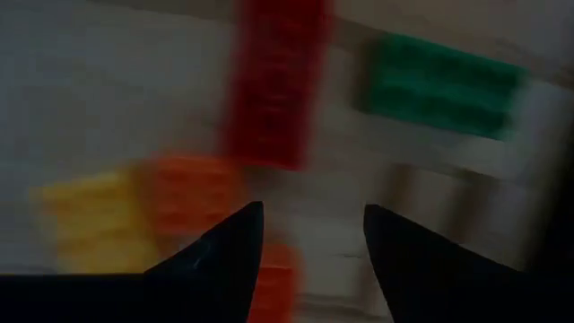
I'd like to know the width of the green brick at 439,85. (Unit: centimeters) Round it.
3
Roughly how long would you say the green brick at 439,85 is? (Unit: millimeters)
65
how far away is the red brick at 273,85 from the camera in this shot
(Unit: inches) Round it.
4
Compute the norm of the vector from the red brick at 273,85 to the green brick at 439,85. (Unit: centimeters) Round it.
7
